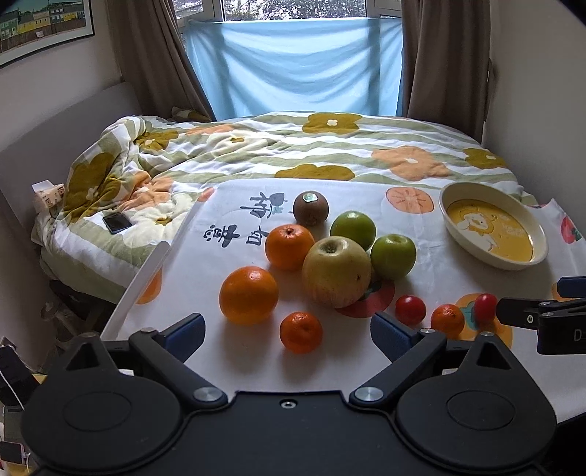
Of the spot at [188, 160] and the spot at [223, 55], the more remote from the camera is the spot at [223, 55].
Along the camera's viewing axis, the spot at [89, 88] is 1002 mm out.
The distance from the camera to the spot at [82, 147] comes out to 968 mm.
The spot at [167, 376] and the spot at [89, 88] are 1711 mm apart.
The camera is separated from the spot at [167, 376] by 68 mm.
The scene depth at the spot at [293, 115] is 1245 mm.
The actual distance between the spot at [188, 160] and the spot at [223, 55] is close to 870 mm.
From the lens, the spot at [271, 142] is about 1070 mm away.
